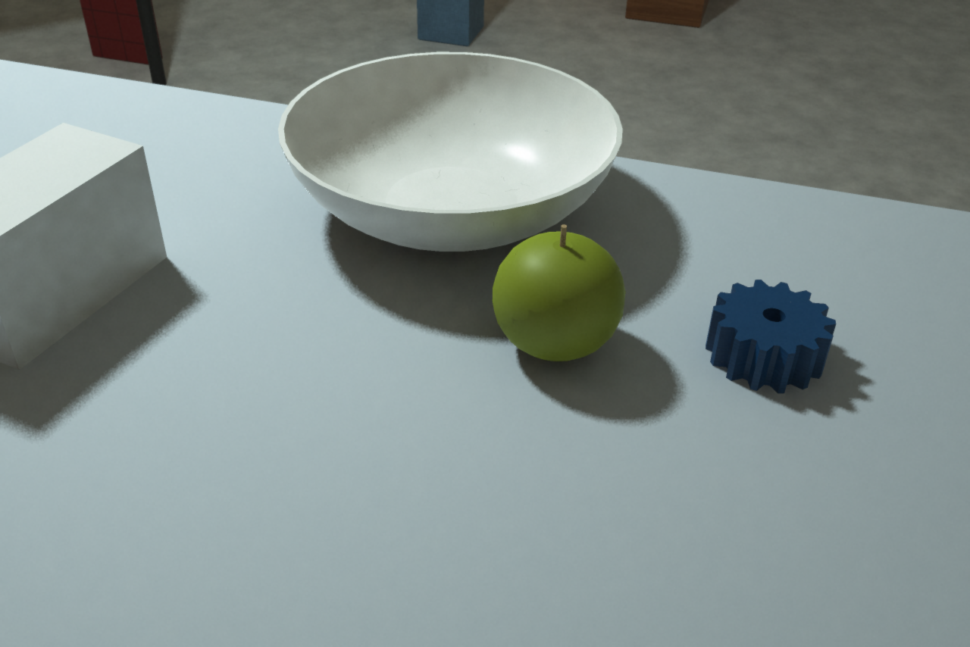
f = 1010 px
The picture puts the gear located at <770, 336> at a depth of 448 millimetres.
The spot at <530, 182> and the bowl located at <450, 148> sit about 59 millimetres from each other.
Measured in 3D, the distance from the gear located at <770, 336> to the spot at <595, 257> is 86 millimetres.
